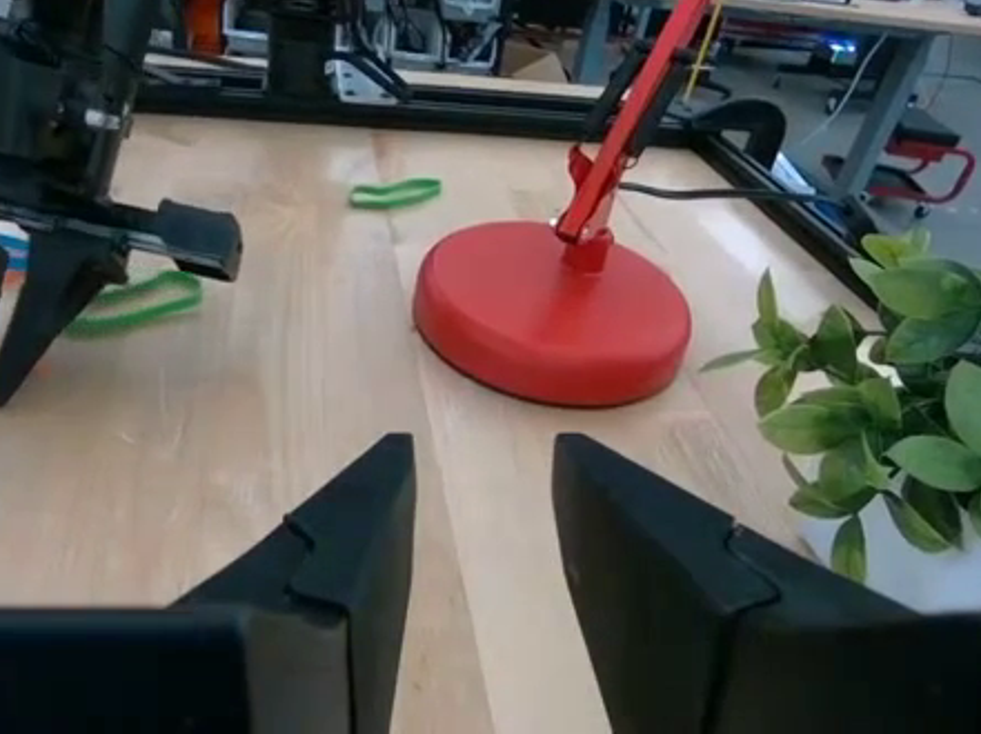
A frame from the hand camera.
how far do the fingers have to go forward to get to the plant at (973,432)
Answer: Projected onto the approach axis, the distance from the fingertips to the plant comes to 6.7 centimetres.
how much do we shift the wrist sideways to center the fingers on the plant
Answer: The horizontal offset in the image from the tool tip to the plant is 13.4 centimetres right.
